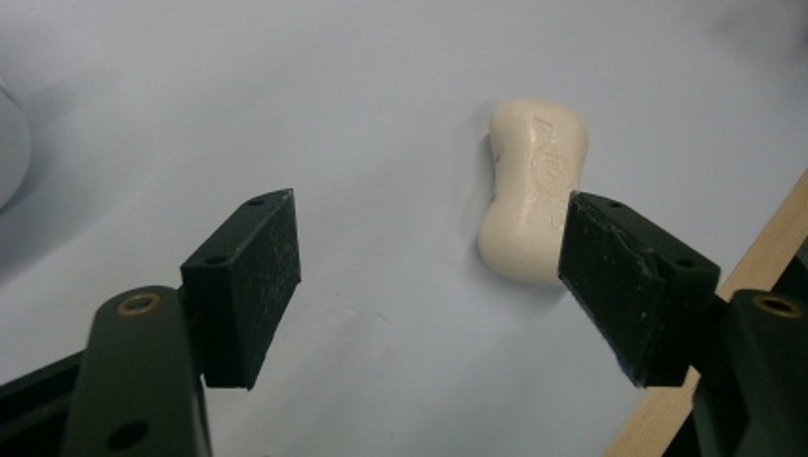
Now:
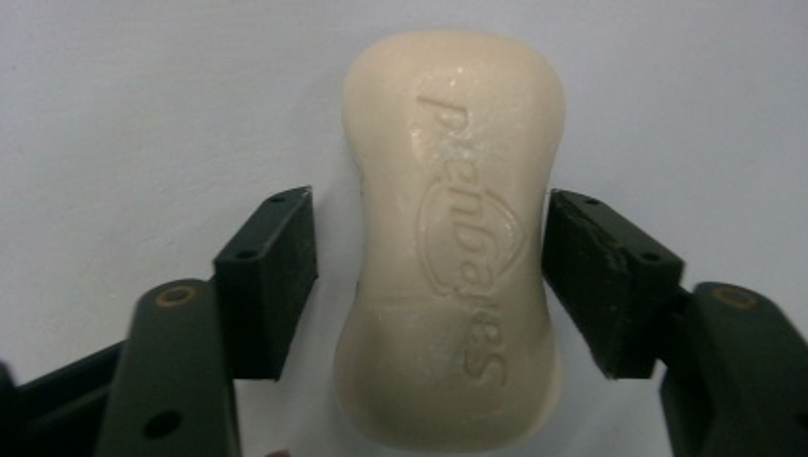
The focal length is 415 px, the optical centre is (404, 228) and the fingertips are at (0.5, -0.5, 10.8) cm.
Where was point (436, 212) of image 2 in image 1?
[540, 160]
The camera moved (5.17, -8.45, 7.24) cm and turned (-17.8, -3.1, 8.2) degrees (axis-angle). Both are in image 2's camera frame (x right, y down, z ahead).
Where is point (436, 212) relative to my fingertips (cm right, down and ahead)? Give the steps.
Match in image 1: (540, 160)
Lens distortion: small
Without the rotation = (540, 160) rotated by (17.8, 3.1, -8.2) degrees = (560, -11)
Parallax in y = -11 − 212 = -223 px
Pixels from centre = -11 − 228 = -239 px
Depth = (focal length × move down − pixels from centre × move ahead) / parallax = (415 × (-8.45) − (-239) × 7.24) / (-223) = (-3506.75 − (-1730.36)) / (-223) = -1776.39 / (-223) = 8.0 cm
Right of the camera = (x − centre x) × depth / focal length = (436 − 404) × 8.0 / 415 = 0.6 cm
Down from the camera = (y − centre y) × depth / focal length = (212 − 228) × 8.0 / 415 = -0.3 cm
Offset = (right, down, depth) − fingertips = (0.6, -0.3, 8.0) − (0.5, -0.5, 10.8) = (0.1, 0.2, -2.8) cm
Between the fingers? maybe
